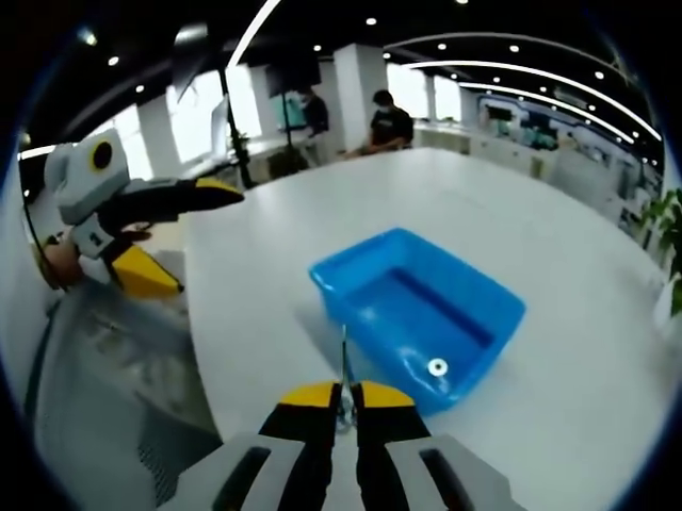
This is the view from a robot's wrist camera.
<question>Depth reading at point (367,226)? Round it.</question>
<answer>Estimated at 0.37 m.</answer>
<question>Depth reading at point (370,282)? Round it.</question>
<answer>Estimated at 0.26 m.</answer>
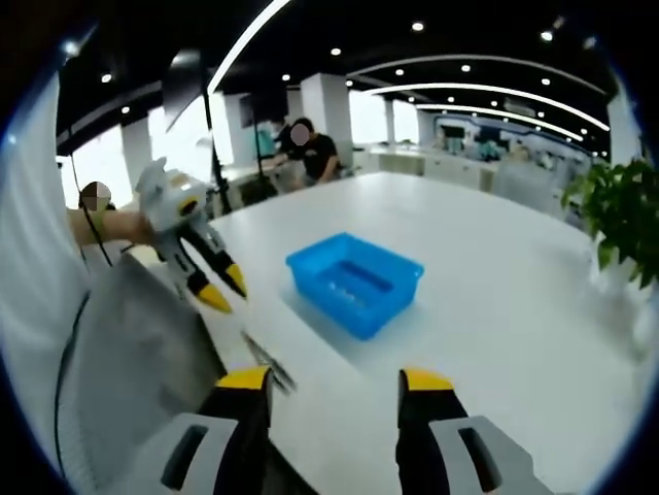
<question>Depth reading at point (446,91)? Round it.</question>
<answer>Estimated at 3.54 m.</answer>
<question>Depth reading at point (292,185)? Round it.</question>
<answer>Estimated at 2.29 m.</answer>
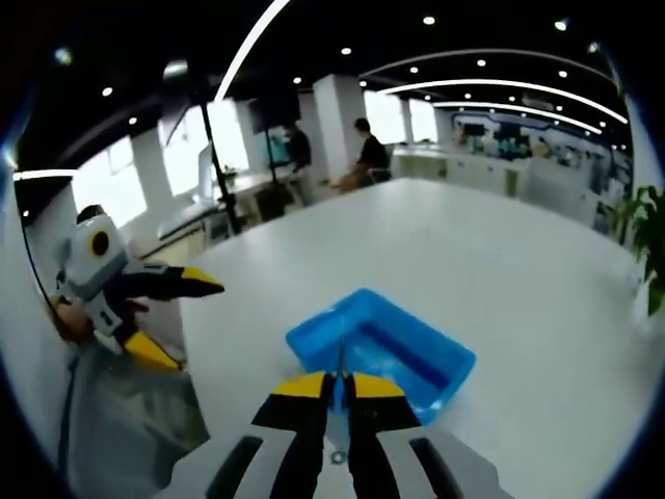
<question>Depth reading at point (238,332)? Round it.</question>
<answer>Estimated at 0.32 m.</answer>
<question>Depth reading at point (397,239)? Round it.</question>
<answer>Estimated at 0.50 m.</answer>
